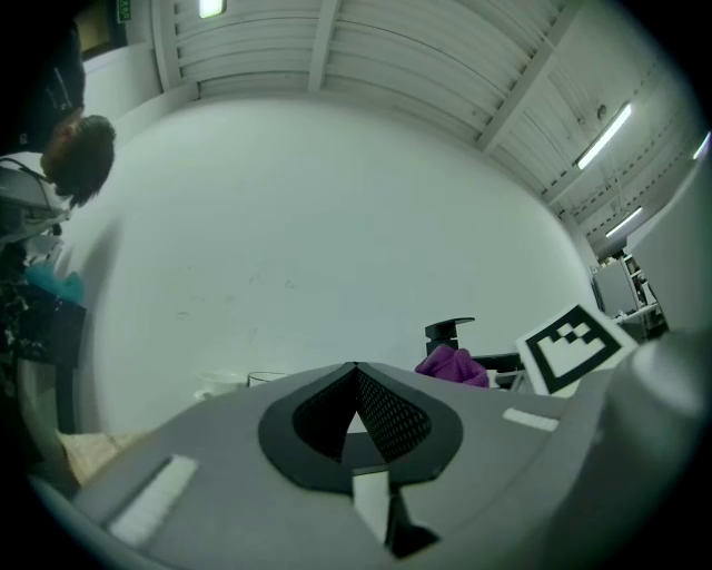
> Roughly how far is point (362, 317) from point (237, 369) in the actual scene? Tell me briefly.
About 231 mm, straight-line.
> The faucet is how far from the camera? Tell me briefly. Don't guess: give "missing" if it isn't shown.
It's 251 mm away.
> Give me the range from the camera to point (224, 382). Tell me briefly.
Roughly 166 mm.
